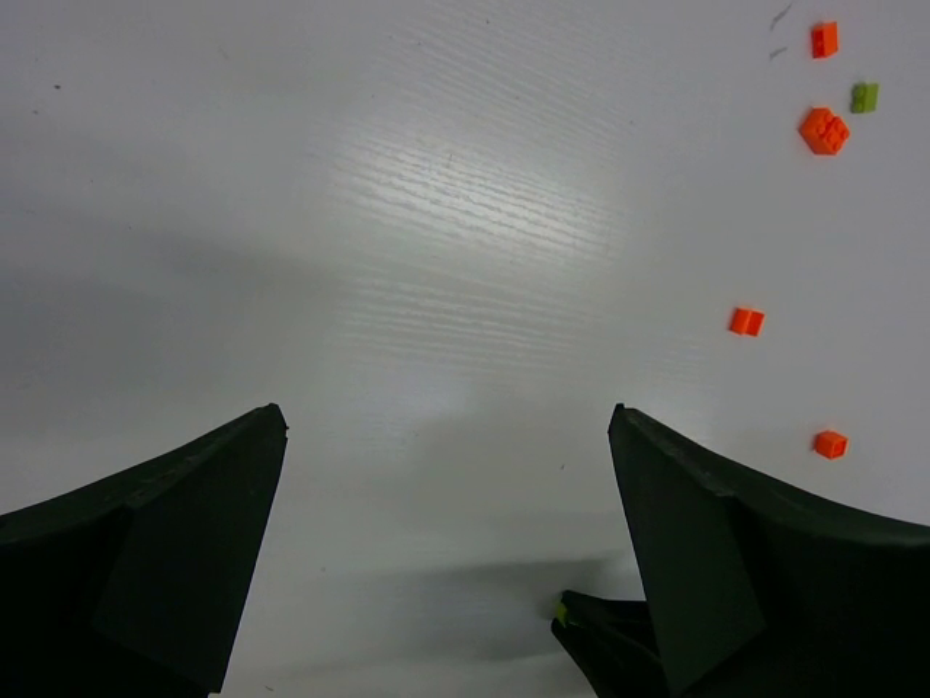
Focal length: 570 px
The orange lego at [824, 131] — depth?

328 millimeters

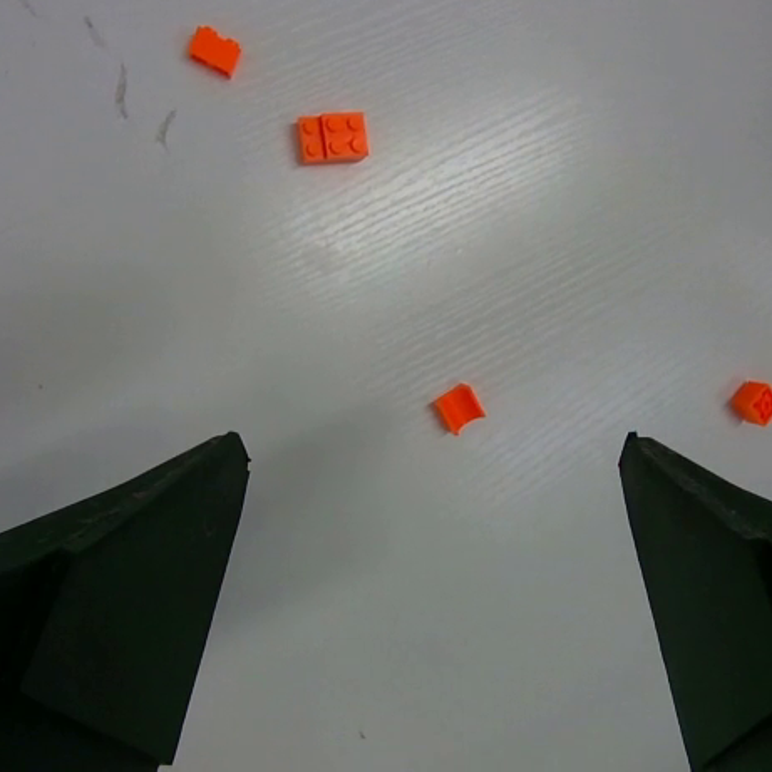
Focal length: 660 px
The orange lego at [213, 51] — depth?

229 millimeters

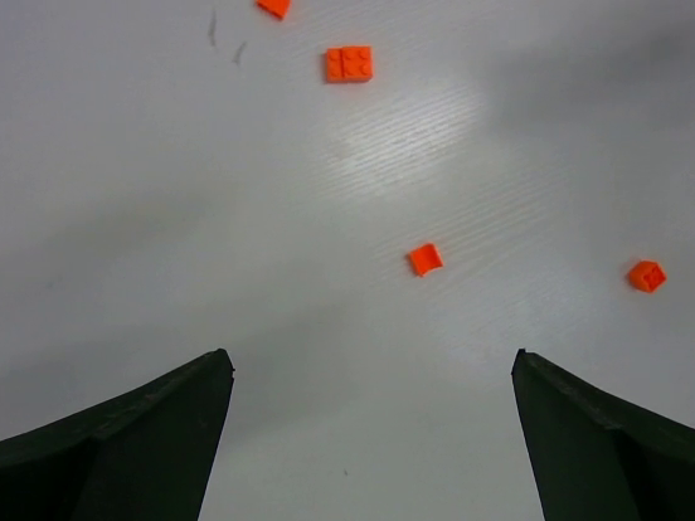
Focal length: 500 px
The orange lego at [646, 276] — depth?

337 millimeters

